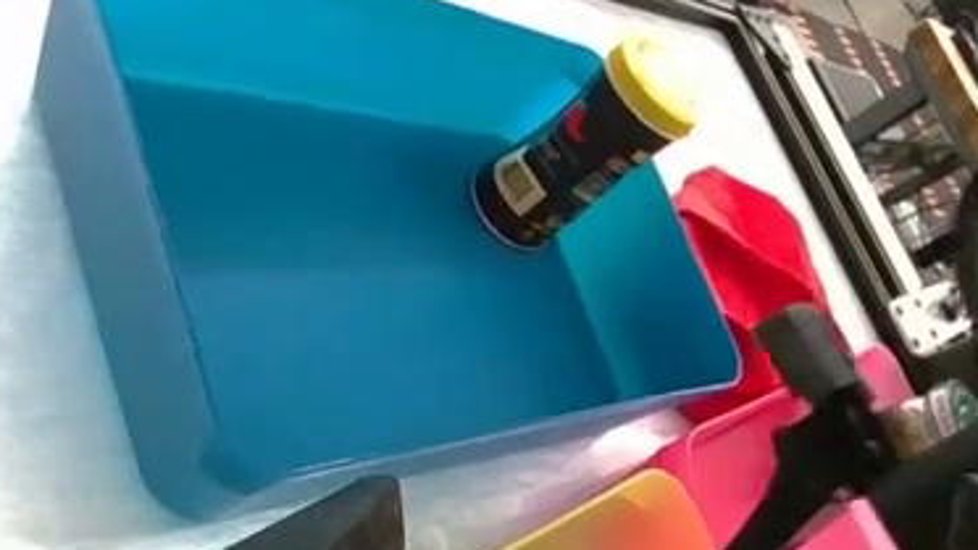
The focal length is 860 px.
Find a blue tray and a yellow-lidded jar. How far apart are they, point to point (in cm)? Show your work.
Blue tray: at (379, 232), depth ≈ 36.5 cm
Yellow-lidded jar: at (582, 140), depth ≈ 37.6 cm
Gap in the image plane ≈ 9.6 cm
Depth gap = 37.6 - 36.5 = 1.1 cm
Distance = √(gap in the image plane² + depth gap²) = √(9.6² + 1.1²) = 9.7 cm
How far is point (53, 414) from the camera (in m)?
0.25
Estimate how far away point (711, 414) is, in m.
0.47
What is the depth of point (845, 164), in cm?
83.4
